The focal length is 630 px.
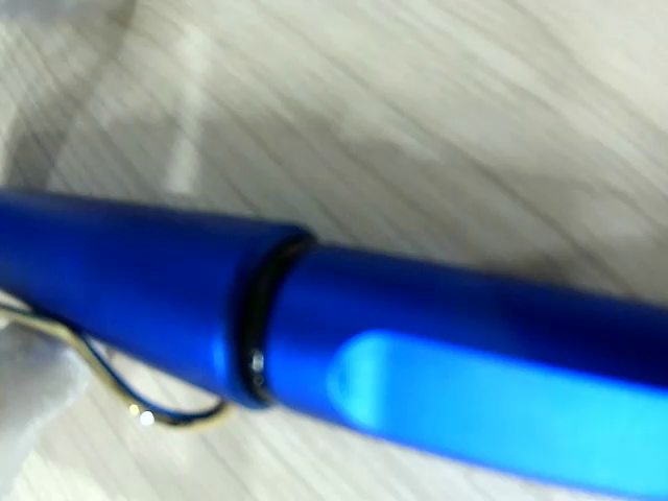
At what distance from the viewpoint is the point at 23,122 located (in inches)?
2.71

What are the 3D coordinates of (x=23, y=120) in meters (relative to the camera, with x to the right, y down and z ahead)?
(-0.045, -0.019, 0.069)

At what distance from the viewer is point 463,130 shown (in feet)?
0.154

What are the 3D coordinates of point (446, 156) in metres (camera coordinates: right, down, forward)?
(0.006, -0.008, 0.048)

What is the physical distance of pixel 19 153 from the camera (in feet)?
0.225

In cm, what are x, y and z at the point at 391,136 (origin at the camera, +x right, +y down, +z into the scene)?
(0.2, -1.0, 4.9)

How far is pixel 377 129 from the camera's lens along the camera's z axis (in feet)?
0.163

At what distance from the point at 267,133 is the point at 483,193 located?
0.020m

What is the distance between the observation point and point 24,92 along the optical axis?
0.227 ft

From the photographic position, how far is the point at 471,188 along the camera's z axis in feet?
0.153

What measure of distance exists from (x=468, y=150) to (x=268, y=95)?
19 millimetres

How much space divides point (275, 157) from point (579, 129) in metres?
0.026

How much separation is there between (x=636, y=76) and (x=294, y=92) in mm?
29

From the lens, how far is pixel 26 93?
0.069 m

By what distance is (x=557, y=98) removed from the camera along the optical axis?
4.4 centimetres

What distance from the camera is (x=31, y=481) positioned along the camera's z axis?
6.6 centimetres
